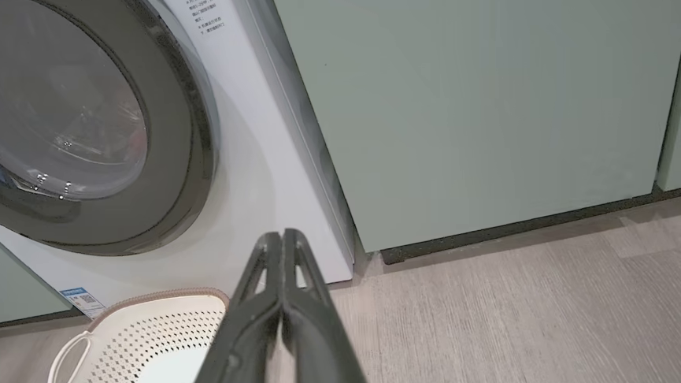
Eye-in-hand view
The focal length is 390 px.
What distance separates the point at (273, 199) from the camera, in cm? Approx. 56.4 cm
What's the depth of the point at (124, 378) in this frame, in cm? Approx. 63.7 cm
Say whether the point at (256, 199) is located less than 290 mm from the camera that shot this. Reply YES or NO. NO
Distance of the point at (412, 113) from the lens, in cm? Approx. 49.1 cm
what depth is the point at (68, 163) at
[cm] Approx. 54.5 cm
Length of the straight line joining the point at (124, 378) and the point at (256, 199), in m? Approx. 0.418 m
